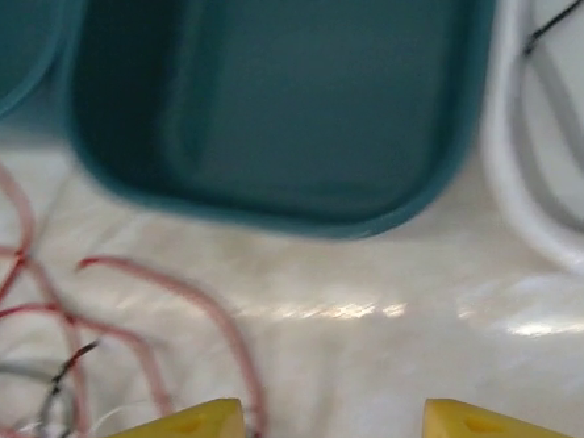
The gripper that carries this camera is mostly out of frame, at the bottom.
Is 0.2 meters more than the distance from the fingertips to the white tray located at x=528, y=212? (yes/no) yes
